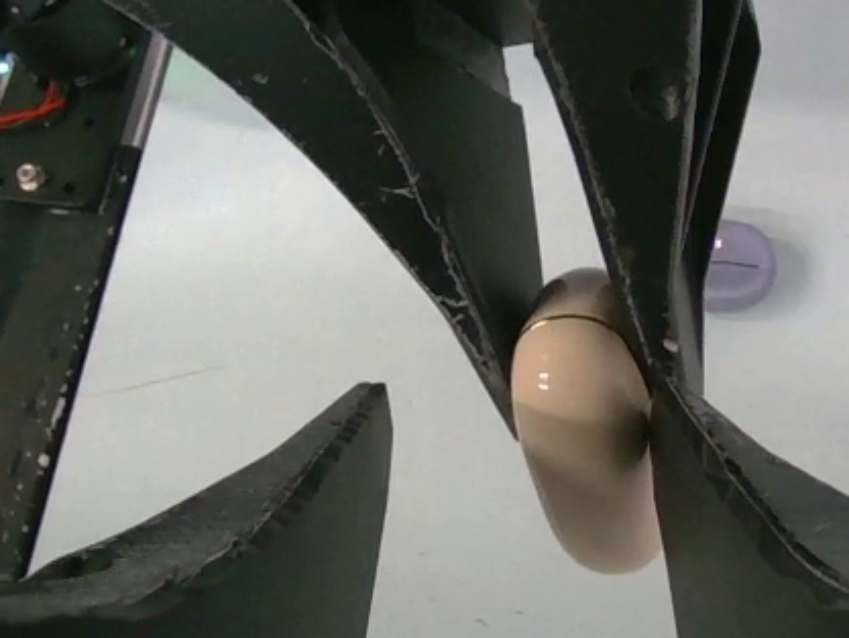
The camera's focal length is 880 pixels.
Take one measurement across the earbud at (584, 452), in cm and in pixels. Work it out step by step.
True span ≈ 5.3 cm
Endpoints: (570, 272), (594, 569)
Span in pixels = √((594 − 570)² + (569 − 272)²) = 298 px
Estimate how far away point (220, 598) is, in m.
0.067
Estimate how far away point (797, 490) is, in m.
0.097
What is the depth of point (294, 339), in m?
0.450
